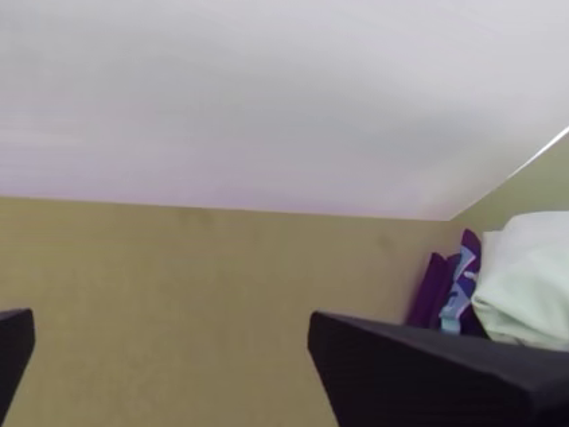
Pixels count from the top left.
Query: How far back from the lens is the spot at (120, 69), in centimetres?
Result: Estimated at 45.0 centimetres.
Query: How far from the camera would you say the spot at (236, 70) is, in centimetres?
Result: It's 51.4 centimetres away.
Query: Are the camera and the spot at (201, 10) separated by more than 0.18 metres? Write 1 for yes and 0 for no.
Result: 1
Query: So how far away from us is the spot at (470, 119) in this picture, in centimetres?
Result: I'd estimate 78.7 centimetres.
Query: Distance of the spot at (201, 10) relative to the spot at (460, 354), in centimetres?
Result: Best guess: 43.1 centimetres.
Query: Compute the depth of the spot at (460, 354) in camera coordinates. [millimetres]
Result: Maybe 69 millimetres.
